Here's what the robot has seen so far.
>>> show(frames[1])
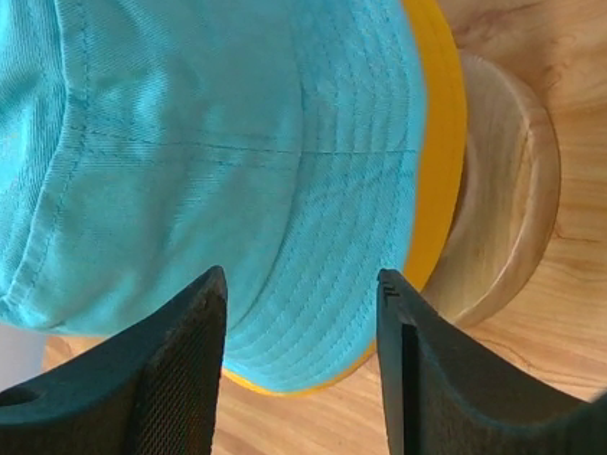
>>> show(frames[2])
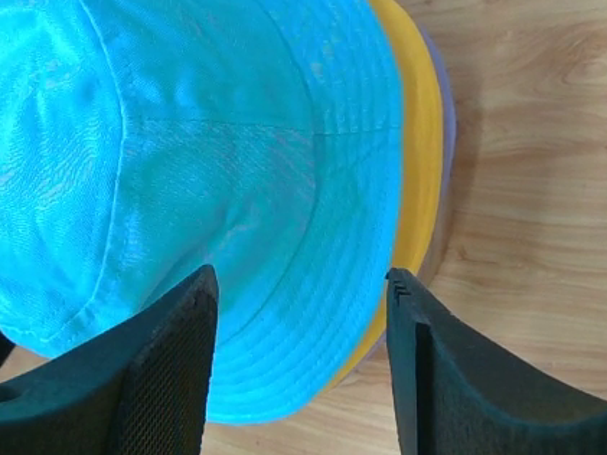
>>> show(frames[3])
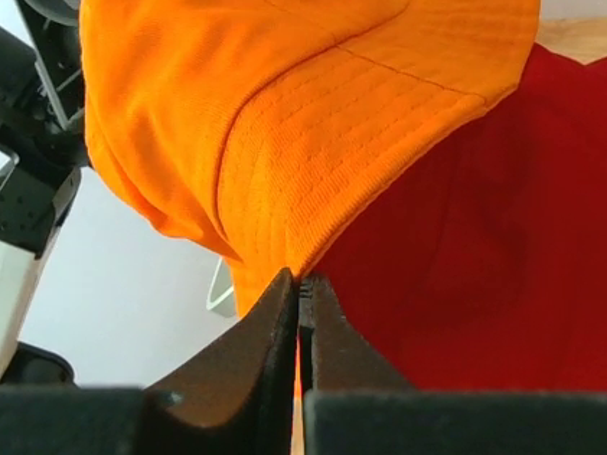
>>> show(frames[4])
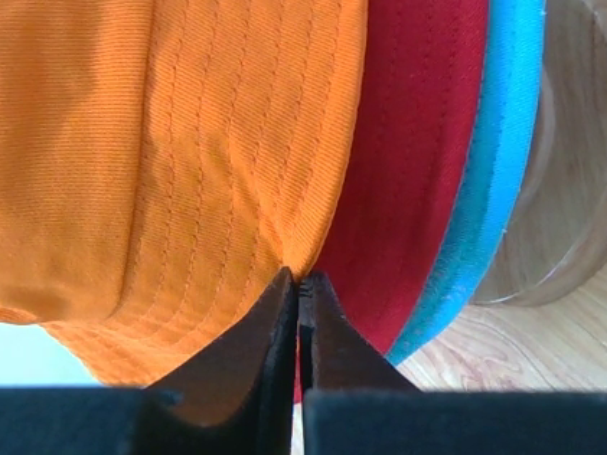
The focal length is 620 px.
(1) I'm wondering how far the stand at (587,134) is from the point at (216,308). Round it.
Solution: 16 cm
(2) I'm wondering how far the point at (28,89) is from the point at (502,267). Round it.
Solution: 20 cm
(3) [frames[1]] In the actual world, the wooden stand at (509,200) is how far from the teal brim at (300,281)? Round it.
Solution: 13 cm
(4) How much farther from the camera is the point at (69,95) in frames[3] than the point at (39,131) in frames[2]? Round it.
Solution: 18 cm
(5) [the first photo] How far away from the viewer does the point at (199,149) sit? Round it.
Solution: 19 cm
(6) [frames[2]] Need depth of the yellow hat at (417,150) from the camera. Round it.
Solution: 28 cm
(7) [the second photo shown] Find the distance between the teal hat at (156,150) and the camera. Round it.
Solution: 20 cm
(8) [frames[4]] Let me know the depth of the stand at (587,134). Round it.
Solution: 23 cm
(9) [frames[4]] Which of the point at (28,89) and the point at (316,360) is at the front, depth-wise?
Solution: the point at (316,360)
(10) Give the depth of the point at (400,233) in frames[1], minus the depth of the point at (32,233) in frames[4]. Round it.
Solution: 7 cm
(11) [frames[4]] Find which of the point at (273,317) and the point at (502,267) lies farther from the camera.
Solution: the point at (502,267)
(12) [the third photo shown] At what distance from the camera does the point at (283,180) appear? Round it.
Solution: 16 cm
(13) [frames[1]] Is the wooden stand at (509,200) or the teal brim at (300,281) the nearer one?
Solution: the teal brim
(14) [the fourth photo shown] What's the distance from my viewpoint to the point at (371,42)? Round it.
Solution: 14 cm
